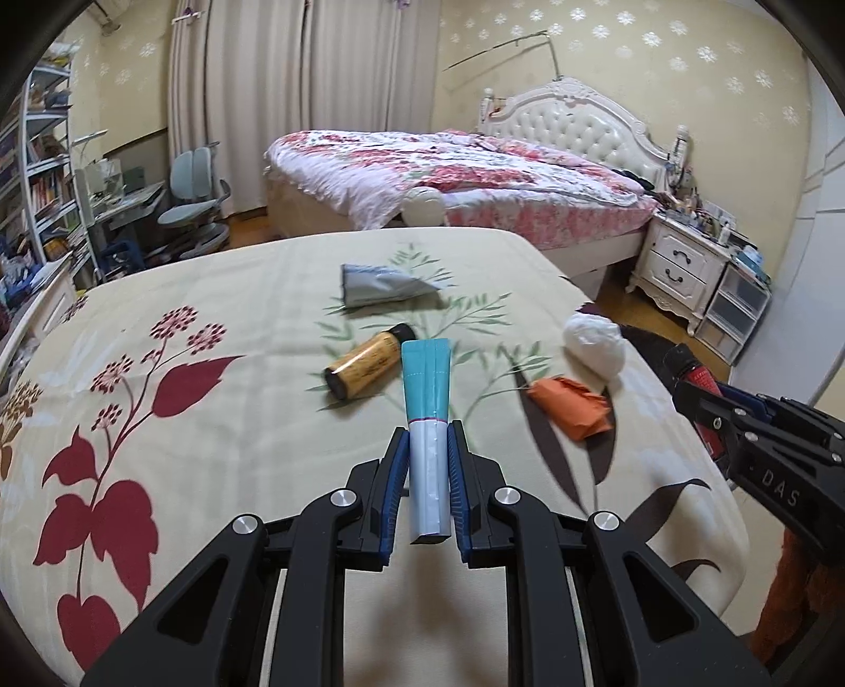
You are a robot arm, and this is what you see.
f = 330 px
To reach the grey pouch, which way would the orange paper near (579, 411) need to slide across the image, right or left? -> Left.
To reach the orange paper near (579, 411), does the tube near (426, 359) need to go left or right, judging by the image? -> Right.
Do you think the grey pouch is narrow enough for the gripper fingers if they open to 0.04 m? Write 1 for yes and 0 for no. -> 1
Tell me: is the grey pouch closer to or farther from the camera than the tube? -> Farther.
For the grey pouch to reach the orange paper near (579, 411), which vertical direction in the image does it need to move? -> Down.
